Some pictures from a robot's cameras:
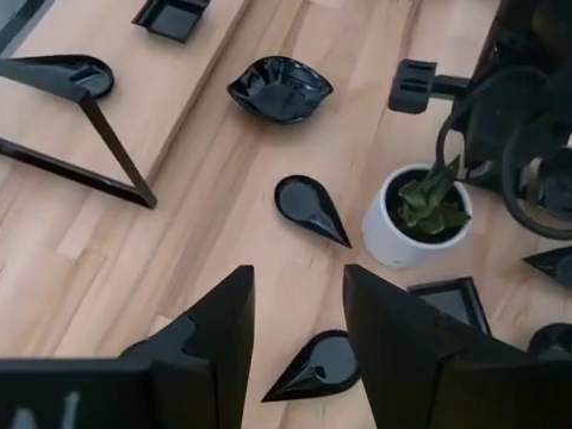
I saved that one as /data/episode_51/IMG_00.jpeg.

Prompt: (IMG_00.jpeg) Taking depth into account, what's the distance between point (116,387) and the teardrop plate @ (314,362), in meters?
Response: About 0.316 m, straight-line.

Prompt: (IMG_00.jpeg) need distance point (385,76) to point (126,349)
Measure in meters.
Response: 0.398 m or so.

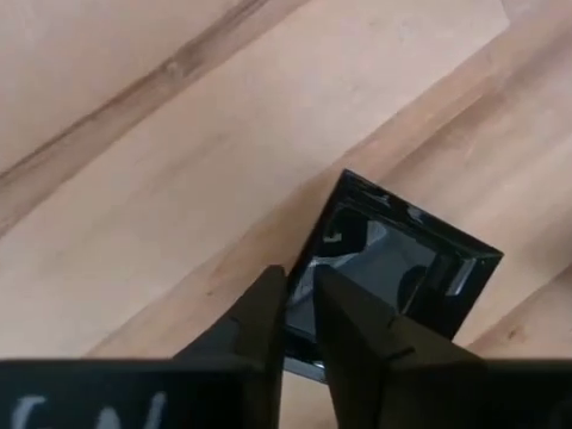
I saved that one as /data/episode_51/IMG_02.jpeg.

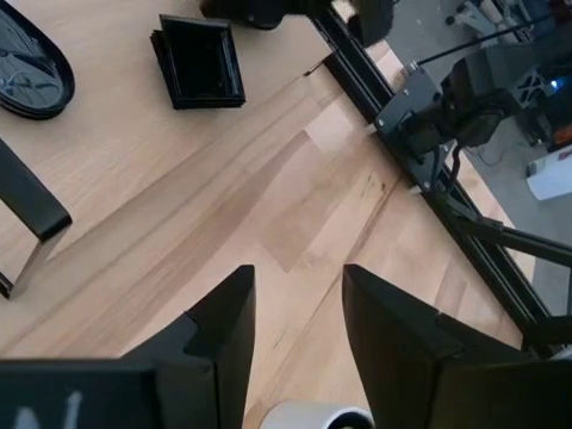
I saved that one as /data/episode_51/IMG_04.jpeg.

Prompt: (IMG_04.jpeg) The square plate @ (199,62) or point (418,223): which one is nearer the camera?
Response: Closer: the square plate @ (199,62)

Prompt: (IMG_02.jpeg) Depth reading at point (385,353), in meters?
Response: 0.061 m, roughly.

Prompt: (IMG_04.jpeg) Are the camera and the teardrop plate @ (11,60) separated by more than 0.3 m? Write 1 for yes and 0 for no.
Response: 0

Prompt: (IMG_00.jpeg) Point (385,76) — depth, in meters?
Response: Approximately 0.457 m.

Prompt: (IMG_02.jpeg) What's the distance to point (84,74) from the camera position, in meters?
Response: Point (84,74) sits about 0.101 m away.

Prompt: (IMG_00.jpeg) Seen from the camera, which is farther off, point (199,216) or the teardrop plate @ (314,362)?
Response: Point (199,216) is deeper.

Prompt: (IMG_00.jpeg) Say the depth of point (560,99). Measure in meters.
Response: Approximately 0.230 m.

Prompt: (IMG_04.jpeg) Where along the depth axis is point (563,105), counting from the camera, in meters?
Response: 3.465 m from the camera.

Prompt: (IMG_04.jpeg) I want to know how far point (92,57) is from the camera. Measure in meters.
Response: About 0.268 m.

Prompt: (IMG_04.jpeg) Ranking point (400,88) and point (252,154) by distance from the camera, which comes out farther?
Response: Point (400,88) is the more distant one.

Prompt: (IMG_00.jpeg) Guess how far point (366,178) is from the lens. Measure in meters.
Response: 0.407 m from the camera.

